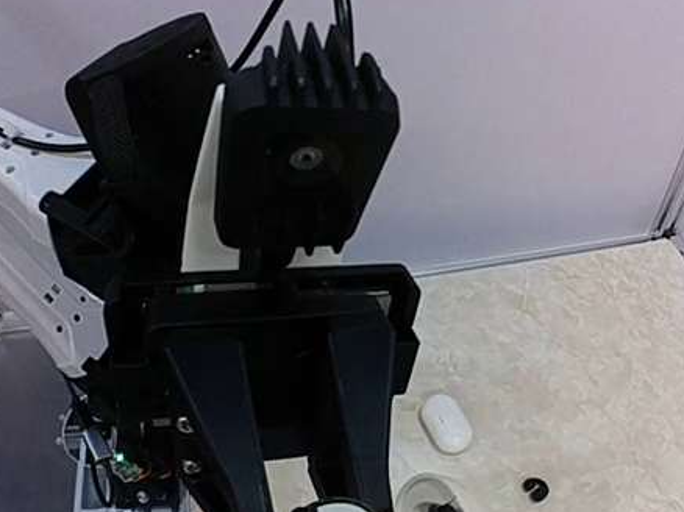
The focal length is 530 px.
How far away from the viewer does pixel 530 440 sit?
50.7cm

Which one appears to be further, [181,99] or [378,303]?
[181,99]

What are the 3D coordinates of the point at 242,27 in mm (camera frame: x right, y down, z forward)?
(-97, -219, 475)

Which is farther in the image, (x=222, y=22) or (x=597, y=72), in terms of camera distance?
(x=597, y=72)

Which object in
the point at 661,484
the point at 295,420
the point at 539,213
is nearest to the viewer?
the point at 295,420

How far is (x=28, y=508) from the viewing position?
45.8cm

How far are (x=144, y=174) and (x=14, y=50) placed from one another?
380 millimetres

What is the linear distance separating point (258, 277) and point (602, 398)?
20.09 inches

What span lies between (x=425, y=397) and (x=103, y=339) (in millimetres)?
331

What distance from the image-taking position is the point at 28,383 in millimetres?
573

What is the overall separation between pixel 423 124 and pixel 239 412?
0.508 m

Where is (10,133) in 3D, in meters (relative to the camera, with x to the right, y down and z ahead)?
(-0.209, -0.076, 0.285)

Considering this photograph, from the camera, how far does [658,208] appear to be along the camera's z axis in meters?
0.744

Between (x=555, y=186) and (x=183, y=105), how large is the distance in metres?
0.596

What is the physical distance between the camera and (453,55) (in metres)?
0.528

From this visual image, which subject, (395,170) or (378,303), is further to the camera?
(395,170)

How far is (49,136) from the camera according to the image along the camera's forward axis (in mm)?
301

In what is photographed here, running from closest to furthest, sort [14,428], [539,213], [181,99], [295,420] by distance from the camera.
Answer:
[295,420]
[181,99]
[14,428]
[539,213]

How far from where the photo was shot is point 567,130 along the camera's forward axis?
0.616m

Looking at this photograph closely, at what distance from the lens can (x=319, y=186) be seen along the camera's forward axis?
0.116 metres

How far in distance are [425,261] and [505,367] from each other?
8.40 inches

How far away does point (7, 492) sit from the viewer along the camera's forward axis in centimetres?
46.9

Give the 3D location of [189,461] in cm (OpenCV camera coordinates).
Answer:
(-4.7, 6.3, 15.1)
